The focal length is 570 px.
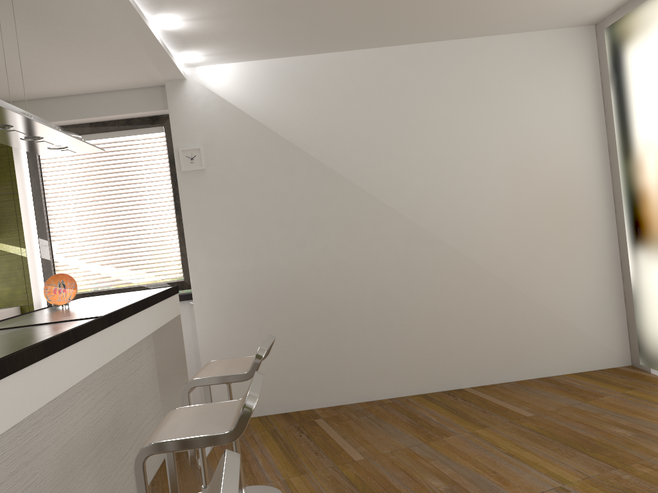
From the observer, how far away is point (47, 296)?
125 inches

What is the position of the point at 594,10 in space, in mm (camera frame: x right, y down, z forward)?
(1951, -1738, 4194)

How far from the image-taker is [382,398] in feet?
14.8

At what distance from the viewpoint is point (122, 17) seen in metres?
3.10

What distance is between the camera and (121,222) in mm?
4679

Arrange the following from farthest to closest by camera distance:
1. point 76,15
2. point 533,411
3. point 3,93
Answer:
1. point 3,93
2. point 533,411
3. point 76,15

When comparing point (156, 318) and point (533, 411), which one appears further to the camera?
point (533, 411)

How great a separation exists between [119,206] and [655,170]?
4054 mm

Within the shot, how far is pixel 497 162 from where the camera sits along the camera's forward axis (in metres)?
4.52

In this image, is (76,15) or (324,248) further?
(324,248)

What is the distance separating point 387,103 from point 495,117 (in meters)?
0.86

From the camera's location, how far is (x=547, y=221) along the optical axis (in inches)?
179

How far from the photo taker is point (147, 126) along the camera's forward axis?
4639 mm

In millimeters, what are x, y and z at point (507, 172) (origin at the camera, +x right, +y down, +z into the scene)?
(1422, -585, 4527)

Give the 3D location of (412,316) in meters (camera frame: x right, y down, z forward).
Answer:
(0.66, 0.56, 4.51)

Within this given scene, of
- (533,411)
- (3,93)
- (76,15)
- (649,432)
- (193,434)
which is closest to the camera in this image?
(193,434)

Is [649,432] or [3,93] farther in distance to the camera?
[3,93]

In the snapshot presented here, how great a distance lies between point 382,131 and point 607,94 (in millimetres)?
1801

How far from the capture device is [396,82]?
446 cm

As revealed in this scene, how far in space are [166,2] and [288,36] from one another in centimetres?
101

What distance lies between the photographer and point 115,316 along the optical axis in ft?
8.40

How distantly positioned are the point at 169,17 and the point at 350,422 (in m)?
2.92

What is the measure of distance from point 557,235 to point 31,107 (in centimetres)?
426
